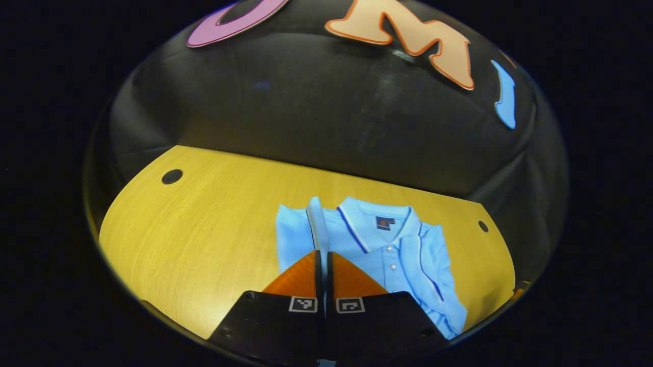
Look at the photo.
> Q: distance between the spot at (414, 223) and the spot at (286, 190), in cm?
About 22.2 cm apart.
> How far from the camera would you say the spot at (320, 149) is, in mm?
That's 305 mm.
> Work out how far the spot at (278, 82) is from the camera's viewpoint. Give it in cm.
Looks like 20.6 cm.
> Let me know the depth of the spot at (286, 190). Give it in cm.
It's about 26.4 cm away.
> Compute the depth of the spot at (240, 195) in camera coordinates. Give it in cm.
23.0 cm from the camera.
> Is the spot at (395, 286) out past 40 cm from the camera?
no
